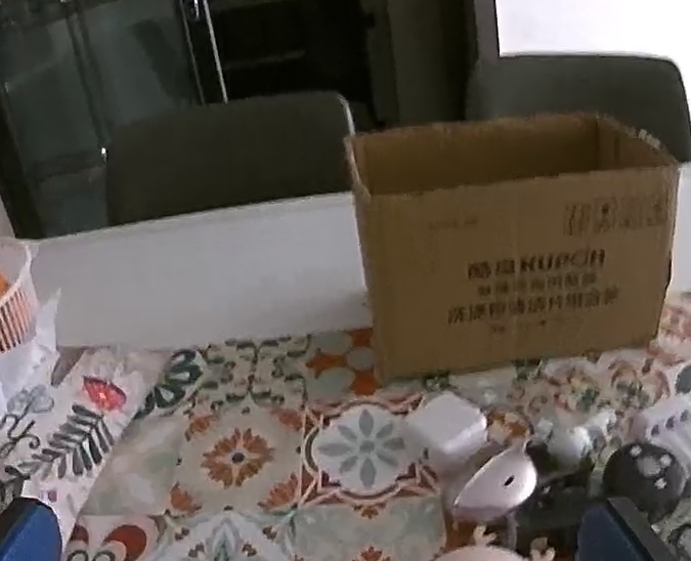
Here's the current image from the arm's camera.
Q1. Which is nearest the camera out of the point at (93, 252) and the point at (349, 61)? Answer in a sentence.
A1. The closer one is the point at (93, 252).

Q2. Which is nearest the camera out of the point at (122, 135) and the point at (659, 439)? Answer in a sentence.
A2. The closer one is the point at (659, 439).

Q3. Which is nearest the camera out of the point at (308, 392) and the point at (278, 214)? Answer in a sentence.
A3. The closer one is the point at (308, 392).

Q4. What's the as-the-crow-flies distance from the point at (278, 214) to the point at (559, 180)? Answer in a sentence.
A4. I'd say 445 mm.

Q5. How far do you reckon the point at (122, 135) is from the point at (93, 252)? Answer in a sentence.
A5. I'd say 197 mm.

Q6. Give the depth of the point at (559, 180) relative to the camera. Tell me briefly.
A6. Roughly 392 mm from the viewpoint.

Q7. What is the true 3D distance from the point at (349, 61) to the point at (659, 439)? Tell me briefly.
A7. Around 2344 mm.

